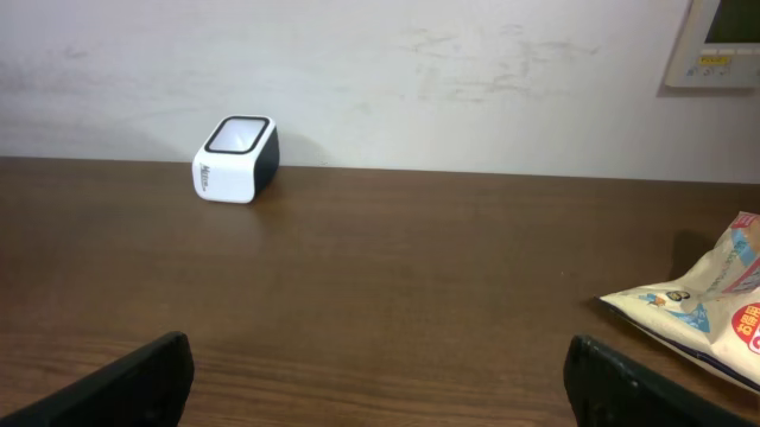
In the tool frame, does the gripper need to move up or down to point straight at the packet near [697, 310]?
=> down
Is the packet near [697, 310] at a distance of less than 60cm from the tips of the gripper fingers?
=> yep
